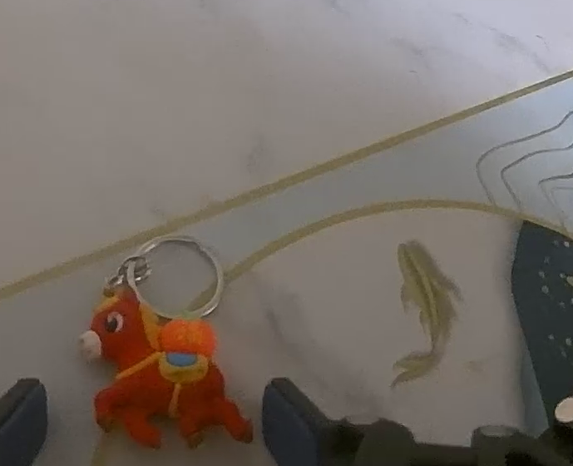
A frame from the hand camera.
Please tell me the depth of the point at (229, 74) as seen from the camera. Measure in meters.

Roughly 0.250 m from the viewpoint.

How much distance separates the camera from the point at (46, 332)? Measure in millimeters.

Looks like 171 mm.

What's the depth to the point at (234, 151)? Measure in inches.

That's 8.9 in.

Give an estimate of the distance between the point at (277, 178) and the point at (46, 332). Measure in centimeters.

I get 9.7 cm.

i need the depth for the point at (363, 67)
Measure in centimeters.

That's 26.8 cm.

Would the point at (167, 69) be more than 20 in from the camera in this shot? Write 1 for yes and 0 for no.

0

